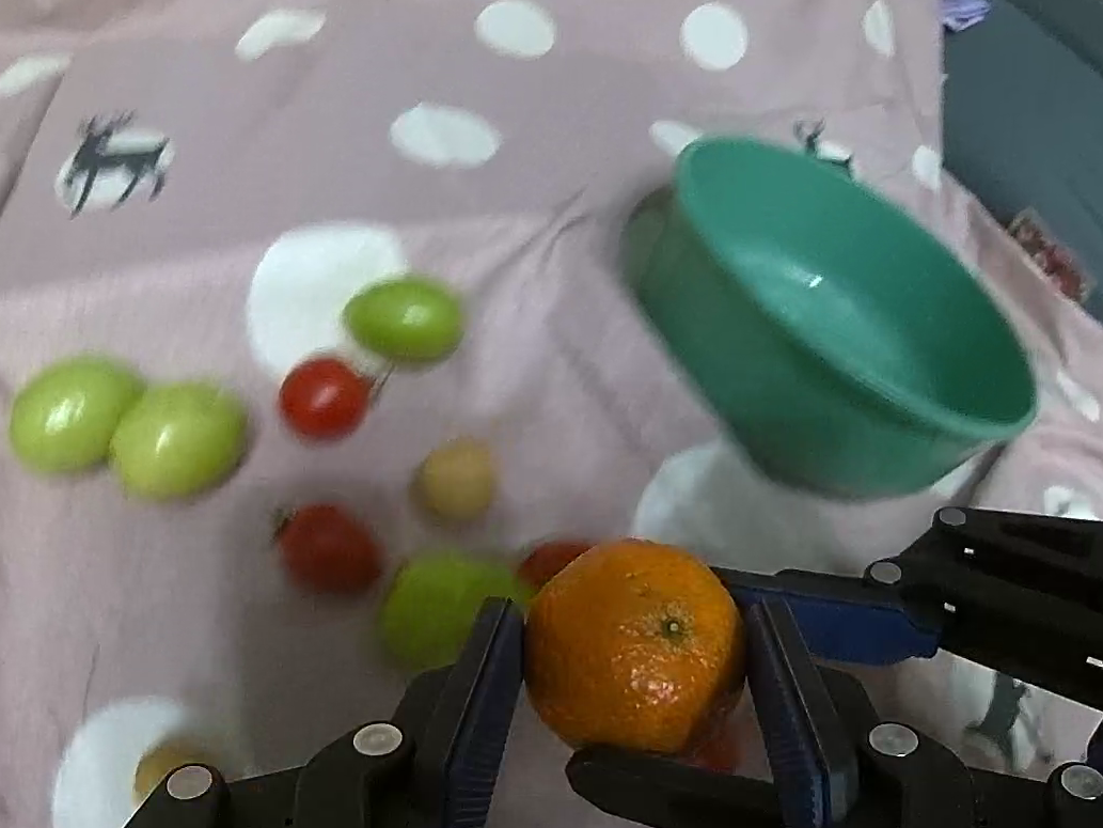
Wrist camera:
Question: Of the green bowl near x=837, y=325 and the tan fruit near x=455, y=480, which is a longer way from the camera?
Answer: The green bowl

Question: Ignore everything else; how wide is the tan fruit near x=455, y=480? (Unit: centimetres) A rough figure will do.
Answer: Roughly 3 cm

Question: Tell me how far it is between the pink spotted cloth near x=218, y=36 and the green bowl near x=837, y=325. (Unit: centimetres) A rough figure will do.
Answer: Roughly 48 cm

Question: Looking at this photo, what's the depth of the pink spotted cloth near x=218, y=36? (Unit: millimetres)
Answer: Roughly 338 mm

